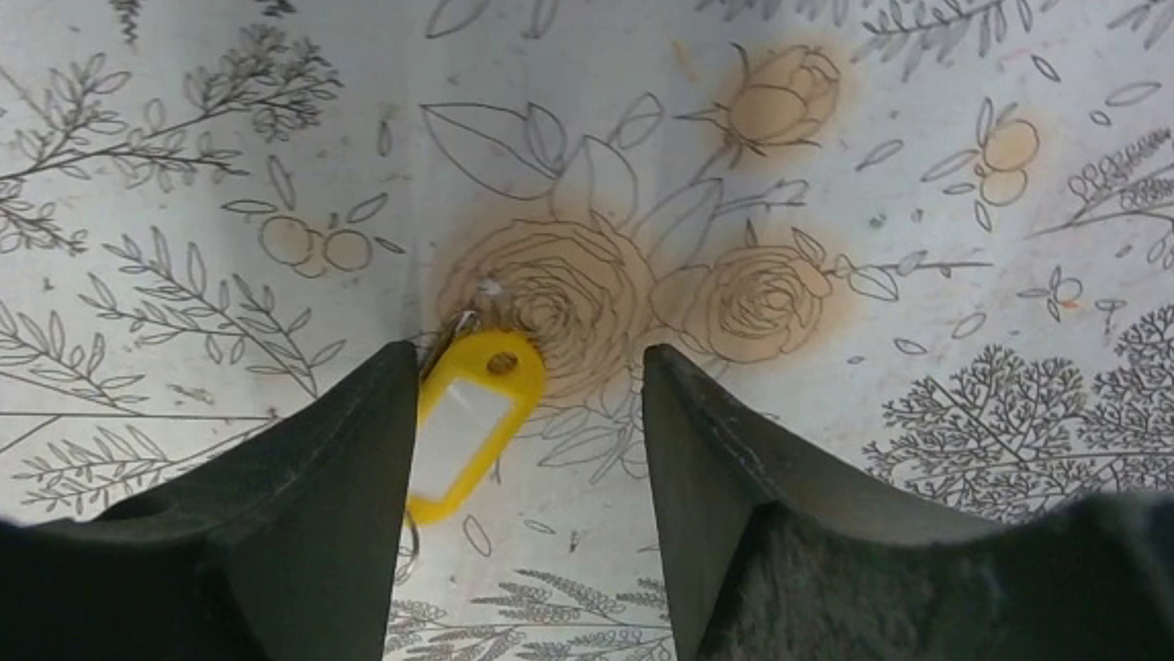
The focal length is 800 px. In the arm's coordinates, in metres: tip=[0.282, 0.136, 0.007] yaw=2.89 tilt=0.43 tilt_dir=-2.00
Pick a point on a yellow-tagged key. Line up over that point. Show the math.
Yellow-tagged key: at (481, 387)
Going straight down, the gripper lands at: (528, 357)
Gap right in the picture ≈ -0.009 m
Gap up in the picture ≈ -0.005 m
Picture right, in the arm's axes = (cos(yaw), sin(yaw)) = (cos(2.89), sin(2.89)) = (-0.969, 0.249)
Picture up, in the arm's axes = (-sin(yaw), cos(yaw)) = (-0.249, -0.969)
Move = gap right × picture right + gap up × picture up = -0.009 × (-0.969, 0.249) + (-0.005) × (-0.249, -0.969) = (0.010, 0.003) m
Goal = tip + move = (0.282, 0.136) + (0.010, 0.003) = (0.292, 0.139) m
Distance to move = √(0.010² + 0.003²) = 0.010 m
Lined up before the move (within 0.02 m)? 0.010 < 0.02, so yes
